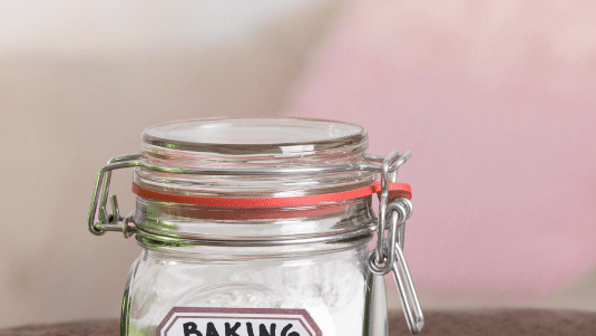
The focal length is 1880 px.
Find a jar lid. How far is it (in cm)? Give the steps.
Position in the image: (256, 136)
Endpoints: (140, 136), (365, 136)
Apparent size = 365 - 140 = 225 px
True size: about 9.8 cm
Distance = focal length * true size / apparent size = 1880 * 9.8 / 225 = 81.9 cm
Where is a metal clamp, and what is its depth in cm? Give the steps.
Position in the image: (394, 242)
Endpoints: (387, 155), (412, 333)
Apparent size = sqrt((412 - 387)^2 + (333 - 155)^2) = 180 px
True size: about 7.9 cm
Distance = focal length * true size / apparent size = 1880 * 7.9 / 180 = 82.5 cm
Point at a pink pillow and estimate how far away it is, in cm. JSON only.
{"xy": [560, 70], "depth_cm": 142.6}
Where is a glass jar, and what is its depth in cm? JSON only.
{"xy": [259, 269], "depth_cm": 77.9}
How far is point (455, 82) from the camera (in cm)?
145.4
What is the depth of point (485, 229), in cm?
137.6
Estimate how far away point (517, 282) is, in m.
1.36
